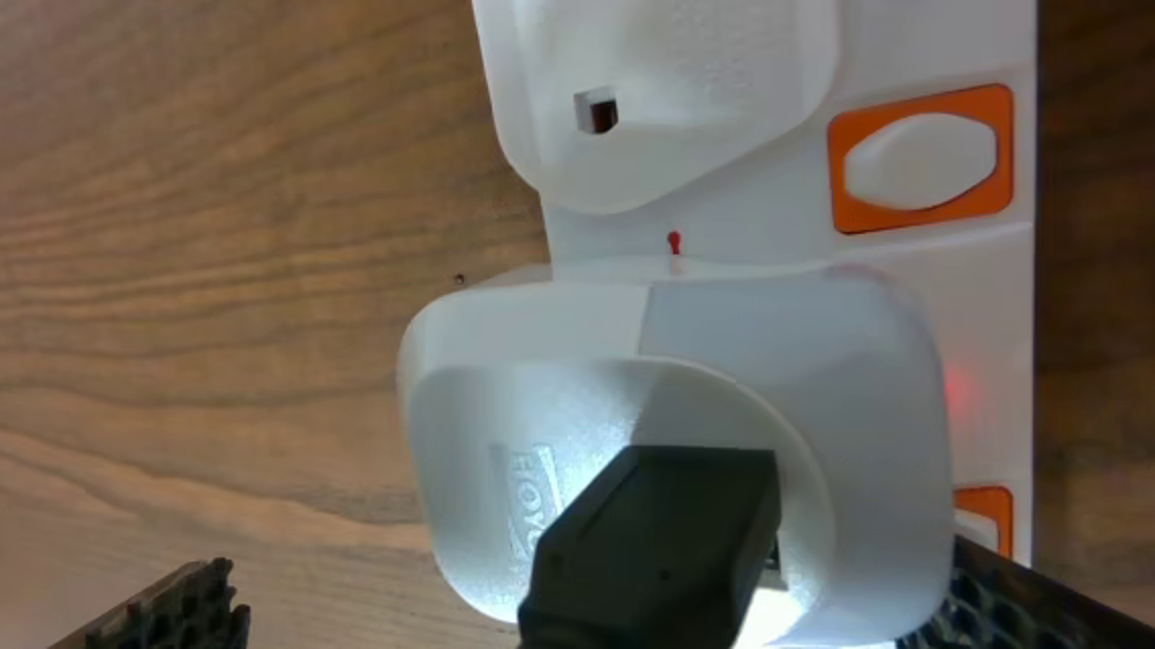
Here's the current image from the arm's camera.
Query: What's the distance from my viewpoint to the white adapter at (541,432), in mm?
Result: 76 millimetres
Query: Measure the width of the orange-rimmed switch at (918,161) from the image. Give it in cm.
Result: 2.1 centimetres
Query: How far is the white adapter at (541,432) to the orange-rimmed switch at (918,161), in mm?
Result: 57 millimetres
